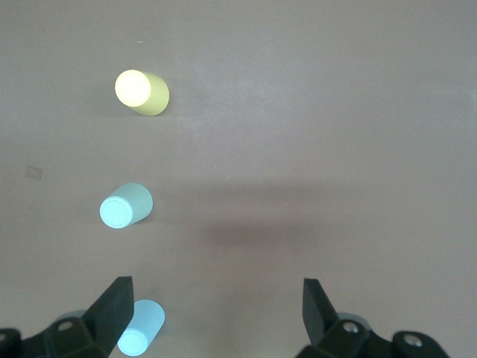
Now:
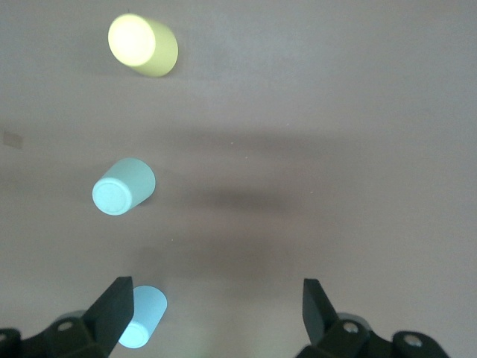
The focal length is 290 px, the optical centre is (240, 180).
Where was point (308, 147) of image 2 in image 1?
[279, 166]
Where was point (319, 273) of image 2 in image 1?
[300, 279]
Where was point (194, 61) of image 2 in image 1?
[182, 102]
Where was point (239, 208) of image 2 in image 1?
[225, 222]
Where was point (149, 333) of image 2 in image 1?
[148, 342]
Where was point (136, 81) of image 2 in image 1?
[136, 120]
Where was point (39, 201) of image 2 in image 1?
[53, 224]
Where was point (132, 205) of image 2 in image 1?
[132, 220]
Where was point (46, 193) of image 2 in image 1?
[59, 217]
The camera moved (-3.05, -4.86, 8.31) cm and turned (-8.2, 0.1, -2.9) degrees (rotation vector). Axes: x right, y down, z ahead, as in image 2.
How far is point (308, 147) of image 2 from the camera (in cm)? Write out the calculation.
Match in image 1: (279, 166)
Lens distortion: small
Without the rotation = (279, 166) rotated by (8.2, -0.1, 2.9) degrees = (281, 126)
Shift in x = 281 - 308 = -27 px
Pixels from centre = 281 - 240 = 41 px
Depth = (focal length * move right - pixels from centre * move ahead) / shift = (290 * (-3.05) - 41 * 8.31) / (-27) = (-884.5 - 340.71) / (-27) = -1225.21 / (-27) = 45.4 cm
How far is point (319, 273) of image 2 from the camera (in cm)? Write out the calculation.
Match in image 1: (300, 279)
Lens distortion: small
Without the rotation = (300, 279) rotated by (8.2, -0.1, 2.9) degrees = (293, 237)
Shift in y = 237 - 273 = -36 px
Pixels from centre = 237 - 180 = 57 px
Depth = (focal length * move down - pixels from centre * move ahead) / shift = (290 * (-4.86) - 57 * 8.31) / (-36) = (-1409.4 - 473.67) / (-36) = -1883.07 / (-36) = 52.3 cm
